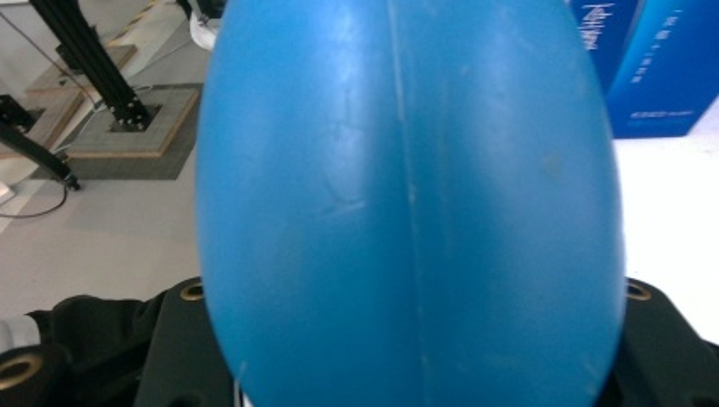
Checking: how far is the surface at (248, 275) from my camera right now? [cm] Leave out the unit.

5.2

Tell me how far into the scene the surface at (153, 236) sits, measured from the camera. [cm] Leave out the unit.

114.3

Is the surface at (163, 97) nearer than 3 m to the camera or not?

Yes.

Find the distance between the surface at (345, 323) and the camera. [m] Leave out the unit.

0.049

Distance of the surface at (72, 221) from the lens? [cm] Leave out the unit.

122.1

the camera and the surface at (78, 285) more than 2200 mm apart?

No.

